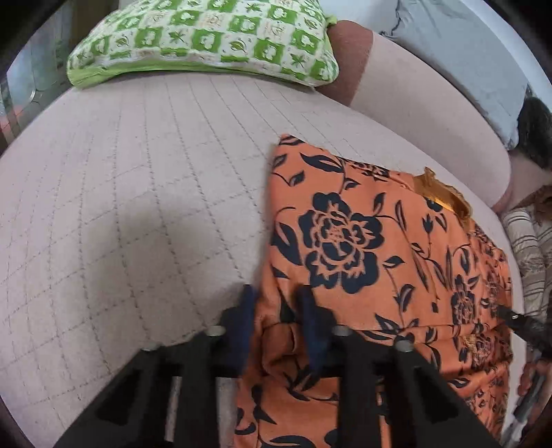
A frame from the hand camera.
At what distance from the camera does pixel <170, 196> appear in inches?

5.6

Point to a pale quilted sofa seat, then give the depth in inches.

<138, 172>, 5.7 inches

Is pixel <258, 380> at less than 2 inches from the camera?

No

